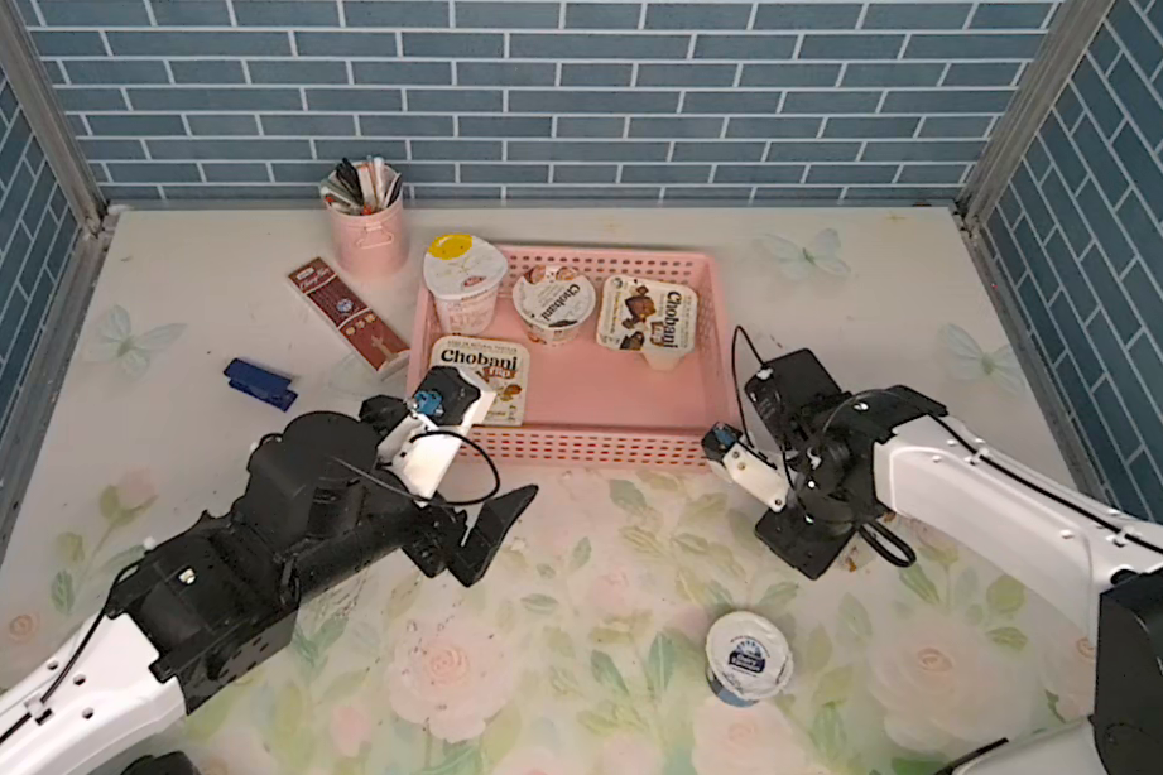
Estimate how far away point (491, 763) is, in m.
0.806
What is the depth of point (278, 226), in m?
1.215
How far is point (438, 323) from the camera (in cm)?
106.9
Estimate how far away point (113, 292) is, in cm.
115.4
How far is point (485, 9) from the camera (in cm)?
104.0
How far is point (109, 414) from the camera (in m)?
1.032
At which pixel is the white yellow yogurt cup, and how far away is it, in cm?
(466, 273), 102.6 cm
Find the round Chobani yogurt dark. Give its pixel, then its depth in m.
(551, 303), 1.059 m
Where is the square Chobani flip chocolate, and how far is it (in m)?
(635, 311), 1.066 m
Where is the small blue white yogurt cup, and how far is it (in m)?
(749, 656), 0.808 m
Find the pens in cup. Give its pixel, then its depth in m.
(350, 187), 1.115 m
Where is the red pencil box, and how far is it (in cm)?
(357, 322), 109.3 cm
